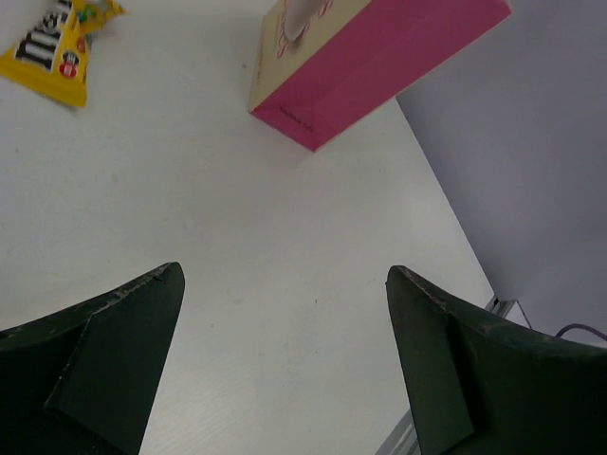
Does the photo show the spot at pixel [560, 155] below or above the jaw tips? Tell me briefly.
In the photo, the spot at pixel [560, 155] is above the jaw tips.

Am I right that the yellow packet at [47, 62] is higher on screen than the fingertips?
Yes

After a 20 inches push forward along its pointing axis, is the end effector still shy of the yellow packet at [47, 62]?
No

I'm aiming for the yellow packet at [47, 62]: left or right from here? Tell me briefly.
Left!

